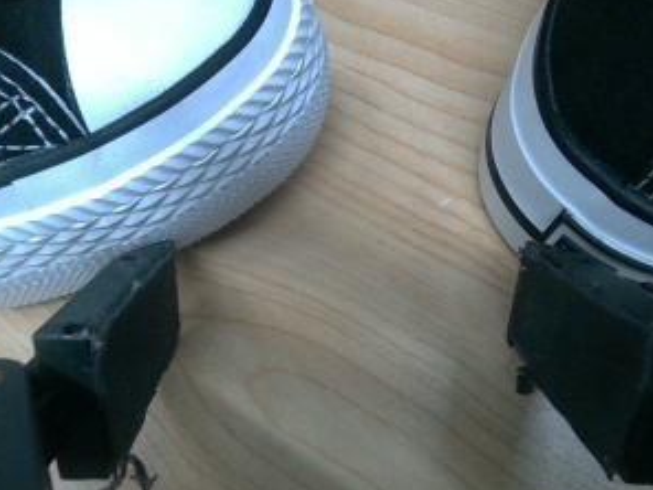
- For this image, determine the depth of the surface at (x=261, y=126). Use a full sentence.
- The surface at (x=261, y=126) is at a depth of 9 cm.
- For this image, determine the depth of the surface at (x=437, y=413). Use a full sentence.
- The surface at (x=437, y=413) is at a depth of 10 cm.
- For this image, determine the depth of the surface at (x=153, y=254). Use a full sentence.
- The surface at (x=153, y=254) is at a depth of 9 cm.
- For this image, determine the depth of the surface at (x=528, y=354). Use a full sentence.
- The surface at (x=528, y=354) is at a depth of 9 cm.
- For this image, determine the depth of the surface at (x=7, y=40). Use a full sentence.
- The surface at (x=7, y=40) is at a depth of 8 cm.
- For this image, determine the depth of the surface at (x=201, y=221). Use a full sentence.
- The surface at (x=201, y=221) is at a depth of 10 cm.
